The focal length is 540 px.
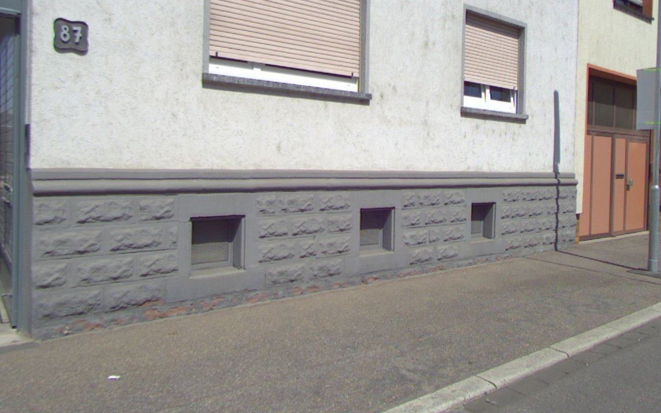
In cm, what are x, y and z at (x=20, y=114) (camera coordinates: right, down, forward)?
(-249, -71, 427)

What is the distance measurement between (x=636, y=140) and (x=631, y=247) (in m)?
3.33

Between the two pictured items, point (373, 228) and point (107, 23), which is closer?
point (107, 23)

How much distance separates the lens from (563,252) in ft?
28.1

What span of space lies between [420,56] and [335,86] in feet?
4.35

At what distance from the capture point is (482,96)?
7.81 meters

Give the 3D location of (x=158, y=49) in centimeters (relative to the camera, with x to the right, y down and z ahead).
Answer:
(-154, -134, 470)

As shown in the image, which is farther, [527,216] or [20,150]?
[527,216]

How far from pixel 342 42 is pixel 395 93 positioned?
0.92 meters

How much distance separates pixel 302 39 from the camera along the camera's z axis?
5.72m

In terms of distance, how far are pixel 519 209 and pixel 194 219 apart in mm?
5117

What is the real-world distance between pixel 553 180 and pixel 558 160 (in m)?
0.49

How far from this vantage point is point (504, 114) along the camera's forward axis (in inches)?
311

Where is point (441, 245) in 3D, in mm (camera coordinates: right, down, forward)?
(1443, 483, 7059)

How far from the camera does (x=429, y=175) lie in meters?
6.91

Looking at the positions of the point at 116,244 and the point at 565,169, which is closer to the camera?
the point at 116,244

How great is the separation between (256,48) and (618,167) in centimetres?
862

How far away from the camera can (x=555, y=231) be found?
8820 mm

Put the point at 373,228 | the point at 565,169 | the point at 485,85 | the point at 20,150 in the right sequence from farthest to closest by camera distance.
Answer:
1. the point at 565,169
2. the point at 485,85
3. the point at 373,228
4. the point at 20,150

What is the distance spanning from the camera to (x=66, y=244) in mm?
4268

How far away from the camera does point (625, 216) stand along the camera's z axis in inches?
442

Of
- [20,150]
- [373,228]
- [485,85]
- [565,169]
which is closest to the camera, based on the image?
[20,150]

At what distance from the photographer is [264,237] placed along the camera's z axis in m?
5.39
